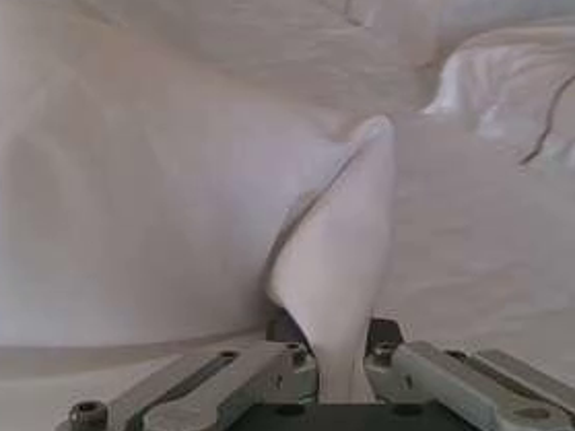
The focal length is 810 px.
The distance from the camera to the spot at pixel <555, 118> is 34.6 inches.
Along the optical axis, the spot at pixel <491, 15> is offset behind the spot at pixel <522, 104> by 12.0 inches.
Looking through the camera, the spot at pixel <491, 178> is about 34.3 inches away.
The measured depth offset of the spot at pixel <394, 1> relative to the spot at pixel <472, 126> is 11.7 inches.
